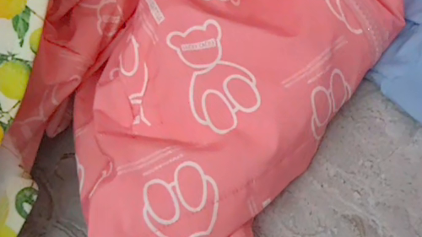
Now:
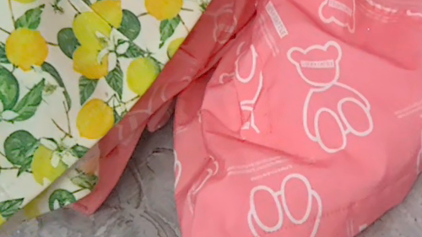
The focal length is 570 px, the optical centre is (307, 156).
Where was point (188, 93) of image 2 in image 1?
[82, 93]
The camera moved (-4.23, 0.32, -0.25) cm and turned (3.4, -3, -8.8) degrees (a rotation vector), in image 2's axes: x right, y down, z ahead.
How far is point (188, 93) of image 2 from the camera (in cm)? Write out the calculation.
Match in image 1: (82, 93)
Lens distortion: small
Without the rotation = (82, 93) rotated by (-3.4, 3, 8.8) degrees = (126, 97)
Shift in x = 126 - 188 = -62 px
Pixels from centre = 126 - 307 = -181 px
Depth = (focal length · move right - pixels from centre · move ahead) / shift = (570 · (-4.23) - (-181) · (-0.25)) / (-62) = (-2411.1 - 45.25) / (-62) = -2456.35 / (-62) = 39.6 cm
